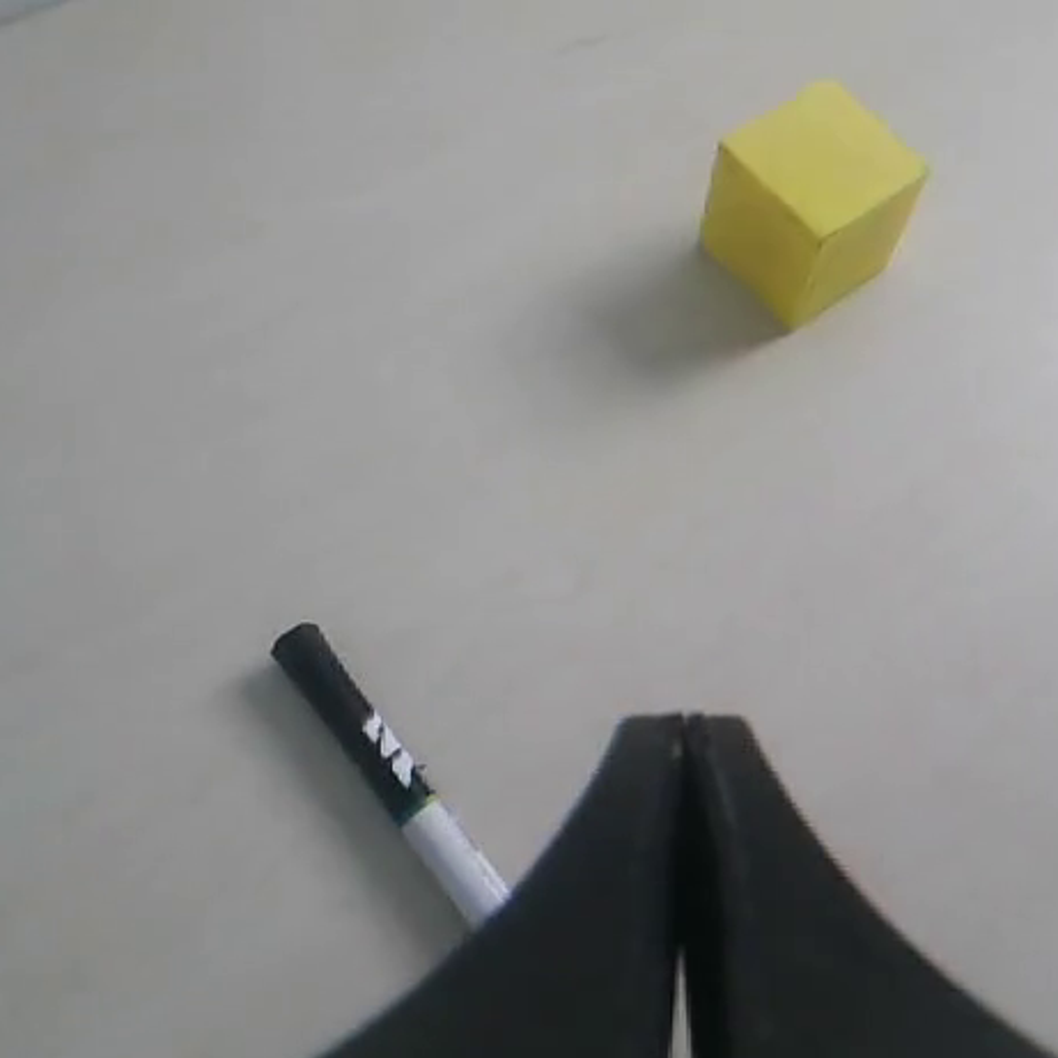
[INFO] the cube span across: 0.086 m
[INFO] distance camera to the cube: 0.440 m
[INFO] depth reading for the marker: 0.370 m
